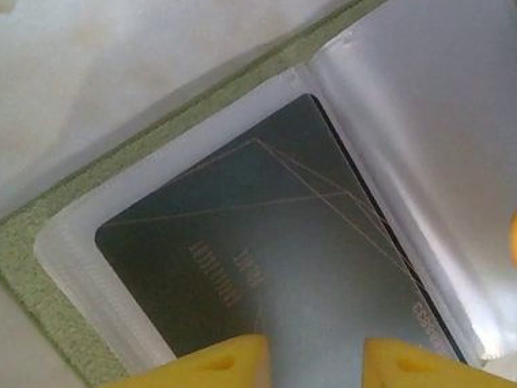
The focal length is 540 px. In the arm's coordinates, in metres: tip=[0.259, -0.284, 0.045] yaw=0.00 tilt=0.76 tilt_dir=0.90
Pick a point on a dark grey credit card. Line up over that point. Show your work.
Dark grey credit card: pixel (268, 241)
Where the gripper would land: (257, 338)
Error right in the image ≈ 0.002 m
Error up in the image ≈ 0.021 m
Image right, in the arm's axes = (cos(yaw), sin(yaw)) = (cos(0.00), sin(0.00)) = (1.000, 0.000)
Image up, in the arm's axes = (-sin(yaw), cos(yaw)) = (0.000, 1.000)
Move = error right × image right + error up × image up = 0.002 × (1.000, 0.000) + 0.021 × (0.000, 1.000) = (0.002, 0.021) m
New position = tip + move = (0.259, -0.284) + (0.002, 0.021) = (0.261, -0.263) m
Length of the move = √(0.002² + 0.021²) = 0.021 m
Already lined up (within 0.02 m)? 0.021 ≥ 0.02, so no
